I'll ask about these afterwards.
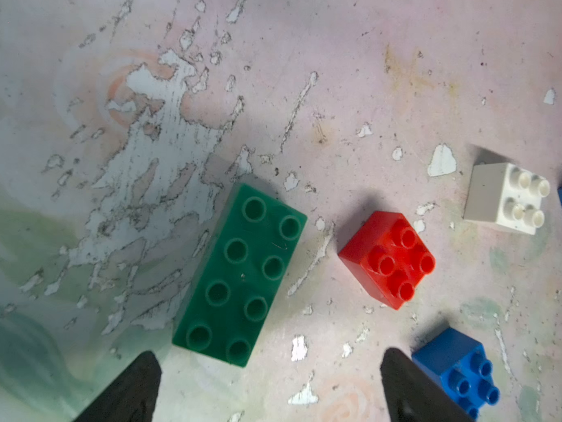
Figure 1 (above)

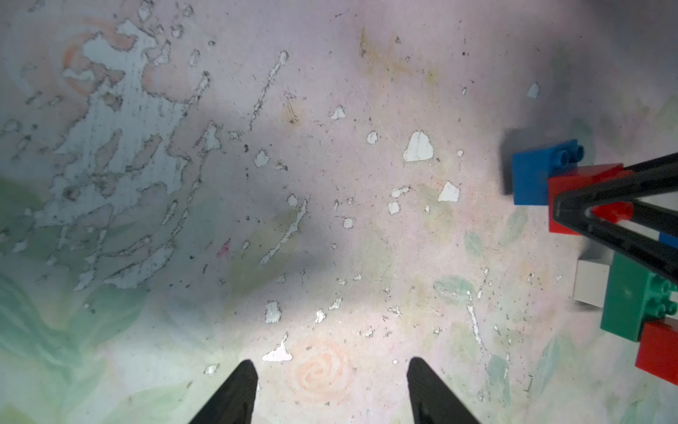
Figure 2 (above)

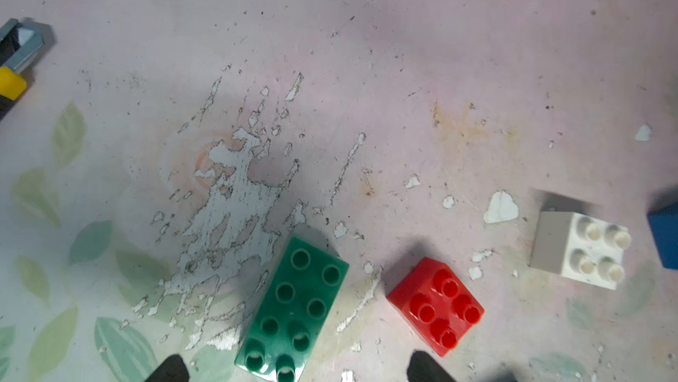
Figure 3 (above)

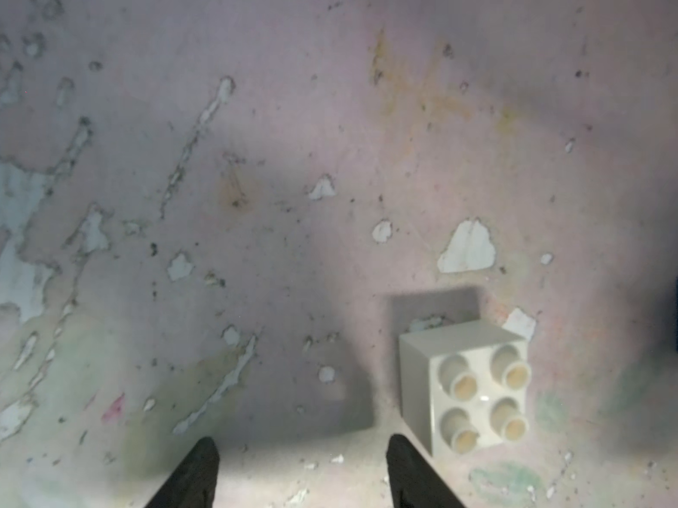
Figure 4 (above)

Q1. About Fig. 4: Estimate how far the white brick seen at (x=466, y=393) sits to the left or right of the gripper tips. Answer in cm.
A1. 4.7 centimeters to the right

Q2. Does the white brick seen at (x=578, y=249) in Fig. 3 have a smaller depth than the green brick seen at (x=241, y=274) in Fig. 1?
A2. No

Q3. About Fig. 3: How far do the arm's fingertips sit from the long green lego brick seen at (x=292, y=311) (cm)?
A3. ~4.0 centimeters

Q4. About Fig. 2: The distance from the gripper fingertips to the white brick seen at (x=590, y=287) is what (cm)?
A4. ~24.2 centimeters

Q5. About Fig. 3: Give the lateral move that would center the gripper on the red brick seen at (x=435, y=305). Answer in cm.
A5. 6.7 centimeters to the right

